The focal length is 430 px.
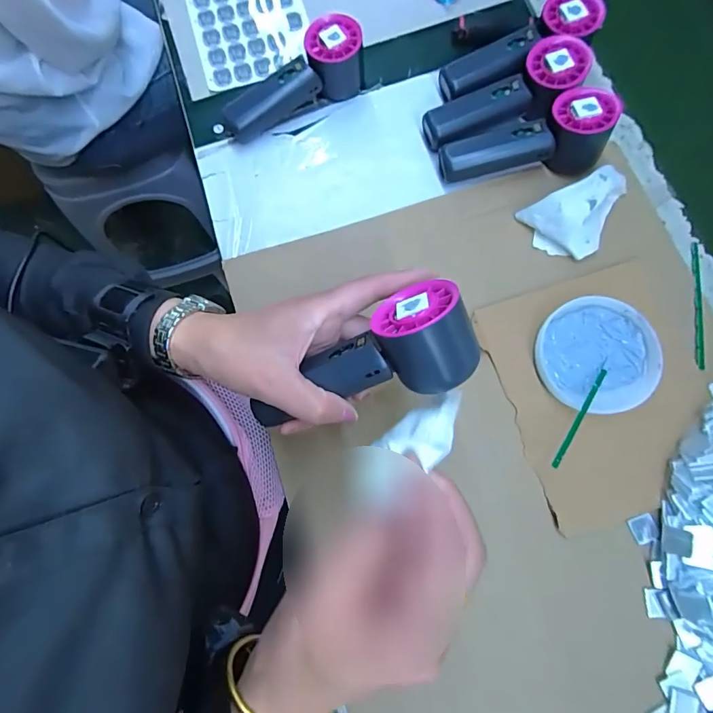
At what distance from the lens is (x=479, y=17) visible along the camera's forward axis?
483mm

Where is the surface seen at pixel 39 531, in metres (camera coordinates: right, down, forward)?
(-0.131, 0.072, 0.178)

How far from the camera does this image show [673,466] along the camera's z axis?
0.36 m

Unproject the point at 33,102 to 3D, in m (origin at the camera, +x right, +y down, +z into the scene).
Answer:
(-0.441, -0.347, 0.585)

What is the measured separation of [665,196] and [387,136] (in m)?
0.28

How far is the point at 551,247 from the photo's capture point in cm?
41.1

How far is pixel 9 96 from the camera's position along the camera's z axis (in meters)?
0.57

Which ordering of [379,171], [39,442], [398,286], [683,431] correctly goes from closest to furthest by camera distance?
[39,442] → [398,286] → [683,431] → [379,171]

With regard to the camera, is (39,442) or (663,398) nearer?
(39,442)

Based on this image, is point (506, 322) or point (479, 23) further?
point (479, 23)

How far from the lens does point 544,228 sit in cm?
40.4

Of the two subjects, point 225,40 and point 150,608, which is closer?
point 150,608

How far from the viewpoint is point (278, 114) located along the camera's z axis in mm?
450

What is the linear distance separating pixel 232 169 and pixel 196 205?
0.52 metres

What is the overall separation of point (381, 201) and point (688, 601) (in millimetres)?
421

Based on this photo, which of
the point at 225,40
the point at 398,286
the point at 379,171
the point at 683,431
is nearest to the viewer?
the point at 398,286

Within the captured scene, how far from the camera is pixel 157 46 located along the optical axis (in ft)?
2.18

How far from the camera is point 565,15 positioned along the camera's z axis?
417 mm

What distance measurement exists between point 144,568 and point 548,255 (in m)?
0.40

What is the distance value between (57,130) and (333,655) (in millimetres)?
768

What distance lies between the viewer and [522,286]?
0.41 metres

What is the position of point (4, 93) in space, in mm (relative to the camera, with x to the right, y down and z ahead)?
(-462, -345, 563)

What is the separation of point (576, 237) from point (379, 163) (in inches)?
8.18
